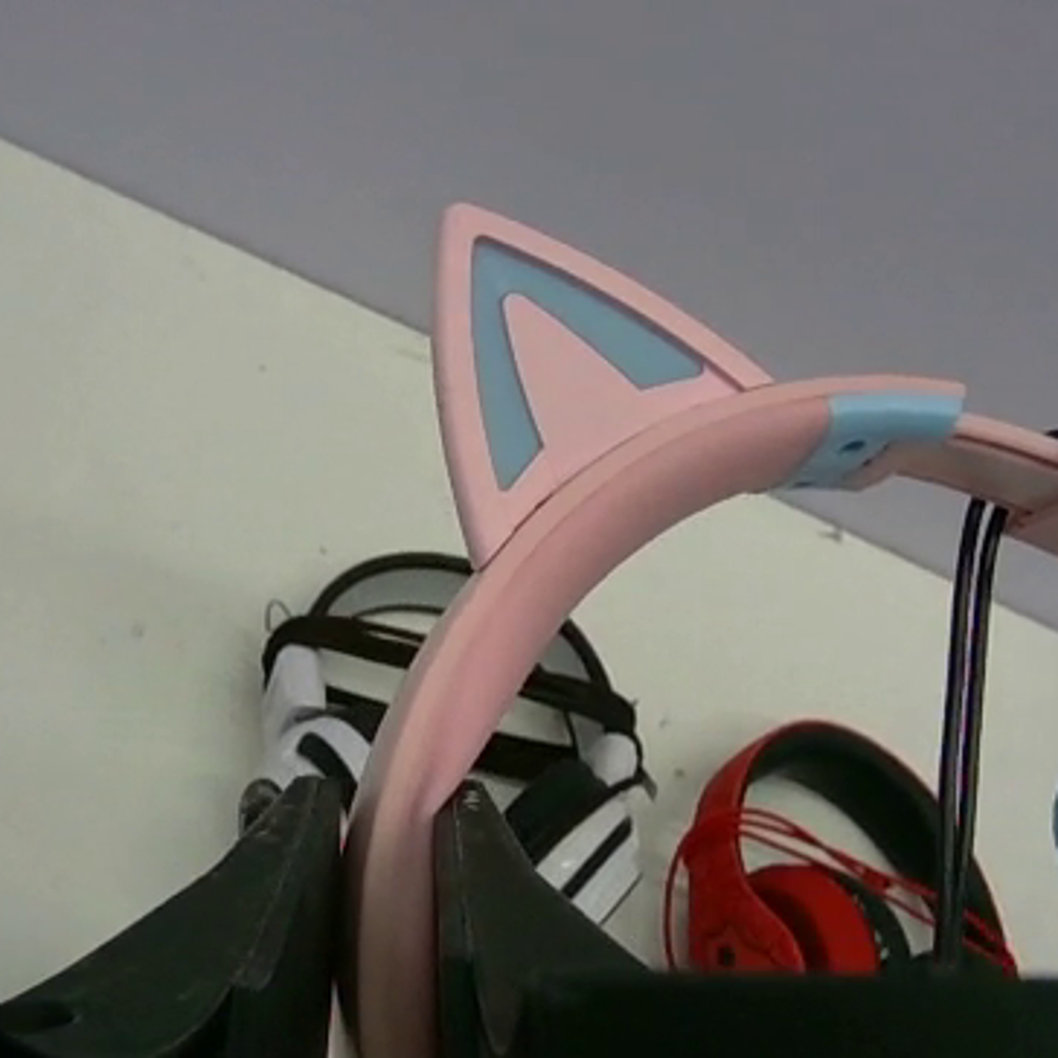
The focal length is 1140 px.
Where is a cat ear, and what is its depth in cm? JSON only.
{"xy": [559, 358], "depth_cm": 15.2}
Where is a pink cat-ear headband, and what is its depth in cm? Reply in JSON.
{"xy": [606, 417], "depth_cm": 15.1}
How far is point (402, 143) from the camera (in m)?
0.54
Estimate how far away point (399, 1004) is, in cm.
12.3
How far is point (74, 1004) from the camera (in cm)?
7.6
